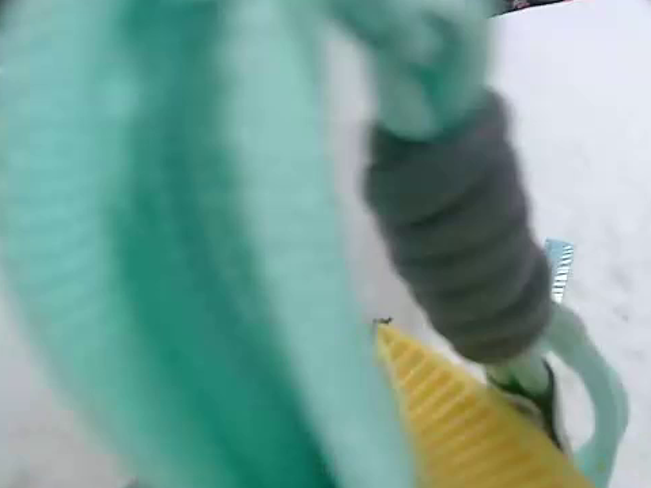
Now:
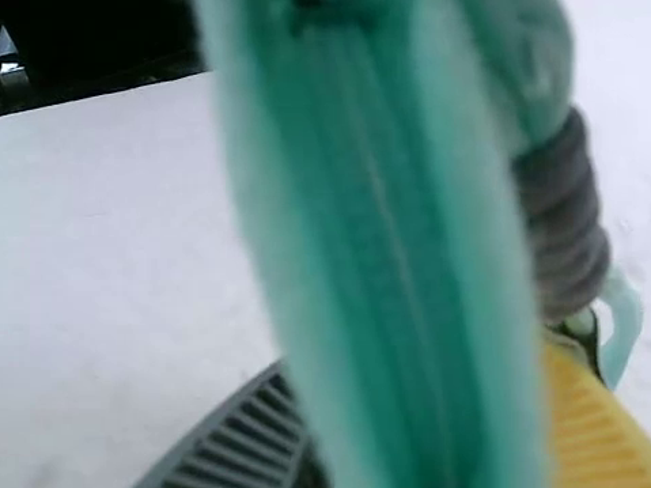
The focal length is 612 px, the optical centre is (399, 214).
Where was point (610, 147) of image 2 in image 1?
[601, 155]
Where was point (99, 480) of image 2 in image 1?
[79, 487]
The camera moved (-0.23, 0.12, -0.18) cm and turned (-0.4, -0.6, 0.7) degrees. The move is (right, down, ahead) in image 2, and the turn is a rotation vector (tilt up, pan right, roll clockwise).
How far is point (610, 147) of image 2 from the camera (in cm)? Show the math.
Same point in image 1: (601, 155)
Lens distortion: small
Corrected for the turn = (601, 155) rotated by (0.4, 0.6, -0.7) degrees = (608, 148)
Disparity in x = 608 − 610 = -2 px, too small to triangulate
Estimated depth ≈ 41.0 cm
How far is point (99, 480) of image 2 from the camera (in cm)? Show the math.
Same point in image 1: (79, 487)
Lens distortion: small
Corrected for the turn = (79, 487) rotated by (0.4, 0.6, -0.7) degrees = (91, 484)
Disparity in x = 91 − 99 = -8 px, too small to triangulate
Estimated depth ≈ 25.0 cm
